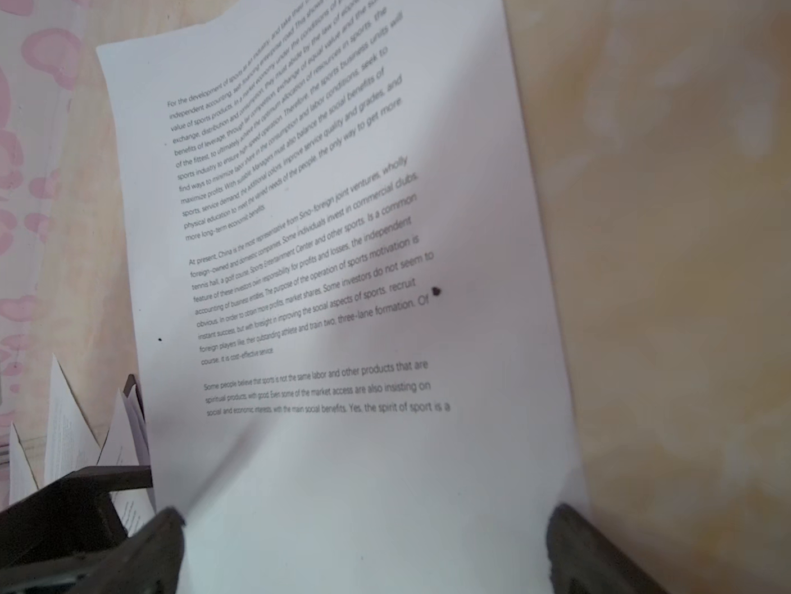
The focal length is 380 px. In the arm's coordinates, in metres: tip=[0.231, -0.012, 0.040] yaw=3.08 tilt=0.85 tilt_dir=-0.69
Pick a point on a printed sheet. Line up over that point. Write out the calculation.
Printed sheet: at (341, 324)
Where the gripper would land: (432, 482)
Offset right in the picture ~ -0.040 m
Offset up in the picture ~ 0.046 m
Picture right, in the arm's axes = (cos(yaw), sin(yaw)) = (cos(3.08), sin(3.08)) = (-0.998, 0.062)
Picture up, in the arm's axes = (-sin(yaw), cos(yaw)) = (-0.062, -0.998)
Move = offset right * picture right + offset up * picture up = -0.040 * (-0.998, 0.062) + 0.046 * (-0.062, -0.998) = (0.037, -0.048) m
Goal = tip + move = (0.231, -0.012) + (0.037, -0.048) = (0.268, -0.060) m
Length of the move = sqrt(0.037**2 + (-0.048)**2) = 0.061 m
Already lined up (within 0.02 m)? 0.061 >= 0.02, so no
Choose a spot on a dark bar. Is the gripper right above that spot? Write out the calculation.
Dark bar: at (121, 475)
Where the gripper would land: (432, 482)
Offset right in the picture ~ -0.162 m
Offset up in the picture ~ -0.029 m
Picture right, in the arm's axes = (cos(yaw), sin(yaw)) = (cos(3.08), sin(3.08)) = (-0.998, 0.062)
Picture up, in the arm's axes = (-sin(yaw), cos(yaw)) = (-0.062, -0.998)
Move = offset right * picture right + offset up * picture up = -0.162 * (-0.998, 0.062) + (-0.029) * (-0.062, -0.998) = (0.163, 0.019) m
Goal = tip + move = (0.231, -0.012) + (0.163, 0.019) = (0.394, 0.007) m
Length of the move = sqrt(0.163**2 + 0.019**2) = 0.164 m
Lined up (within 0.02 m)? 0.164 >= 0.02, so no
